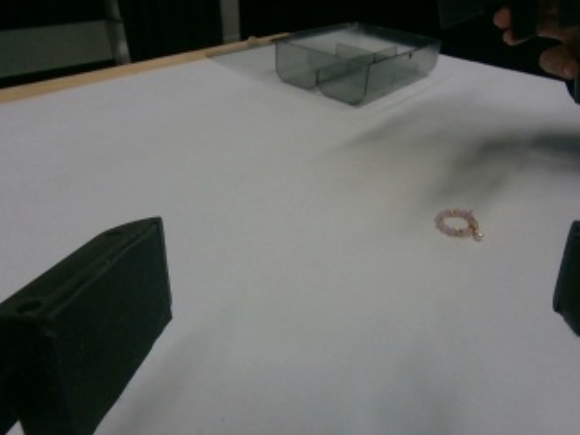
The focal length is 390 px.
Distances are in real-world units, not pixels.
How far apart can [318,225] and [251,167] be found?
0.274 feet

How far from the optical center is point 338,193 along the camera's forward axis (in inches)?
10.88

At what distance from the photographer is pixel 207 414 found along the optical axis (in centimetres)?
15.1

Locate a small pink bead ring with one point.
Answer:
[457, 223]

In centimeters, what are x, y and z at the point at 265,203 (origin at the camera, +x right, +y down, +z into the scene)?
(-1.5, -0.9, 26.4)

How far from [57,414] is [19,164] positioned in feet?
0.943

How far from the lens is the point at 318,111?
1.300 feet

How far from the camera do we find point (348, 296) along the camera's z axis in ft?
0.657

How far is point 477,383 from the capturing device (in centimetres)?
16.1

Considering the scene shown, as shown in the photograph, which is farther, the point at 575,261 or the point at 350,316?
the point at 350,316

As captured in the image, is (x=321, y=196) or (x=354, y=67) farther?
(x=354, y=67)

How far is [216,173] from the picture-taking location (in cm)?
29.3

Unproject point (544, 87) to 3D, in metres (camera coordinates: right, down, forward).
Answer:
(0.337, -0.172, 0.490)

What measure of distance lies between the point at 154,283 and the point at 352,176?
0.228 m

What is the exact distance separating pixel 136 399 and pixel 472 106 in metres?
0.428

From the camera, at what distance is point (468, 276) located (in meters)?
0.213

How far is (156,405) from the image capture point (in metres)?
0.155

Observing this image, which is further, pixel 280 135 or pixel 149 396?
pixel 280 135
